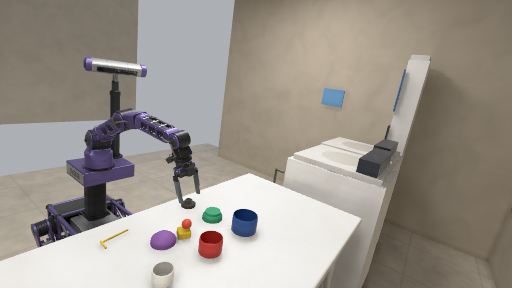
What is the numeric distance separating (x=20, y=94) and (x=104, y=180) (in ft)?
17.09

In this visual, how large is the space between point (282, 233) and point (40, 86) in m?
6.11

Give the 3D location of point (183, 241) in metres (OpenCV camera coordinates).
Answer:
(-0.305, 0.410, 1.066)

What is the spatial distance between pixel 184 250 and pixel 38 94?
595.1 cm

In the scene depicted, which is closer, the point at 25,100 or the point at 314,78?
the point at 314,78

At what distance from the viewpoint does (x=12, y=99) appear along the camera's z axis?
4806mm

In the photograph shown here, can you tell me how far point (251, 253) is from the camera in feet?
3.46

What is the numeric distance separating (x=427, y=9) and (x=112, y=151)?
3.28 metres

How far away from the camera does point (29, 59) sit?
4.85m

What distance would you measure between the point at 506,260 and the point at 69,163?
349.9 cm

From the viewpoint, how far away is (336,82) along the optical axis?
3.35m

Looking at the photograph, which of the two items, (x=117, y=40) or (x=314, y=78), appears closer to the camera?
(x=314, y=78)

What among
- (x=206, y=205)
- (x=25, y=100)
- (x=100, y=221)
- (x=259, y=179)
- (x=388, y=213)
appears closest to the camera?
(x=206, y=205)

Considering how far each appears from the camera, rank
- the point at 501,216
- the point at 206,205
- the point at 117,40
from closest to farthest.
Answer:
the point at 206,205 < the point at 501,216 < the point at 117,40

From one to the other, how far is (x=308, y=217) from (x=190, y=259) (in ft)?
2.30

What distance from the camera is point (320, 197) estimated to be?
177.7 cm

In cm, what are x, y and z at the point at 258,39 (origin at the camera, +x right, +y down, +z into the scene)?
(3.9, -163.5, 396.3)

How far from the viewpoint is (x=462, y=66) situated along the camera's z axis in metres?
2.59

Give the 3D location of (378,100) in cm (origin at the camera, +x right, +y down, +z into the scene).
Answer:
(149.0, -52.9, 308.1)

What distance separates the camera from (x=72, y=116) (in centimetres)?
567.2

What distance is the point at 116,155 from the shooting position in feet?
5.16

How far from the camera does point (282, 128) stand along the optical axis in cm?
390.4
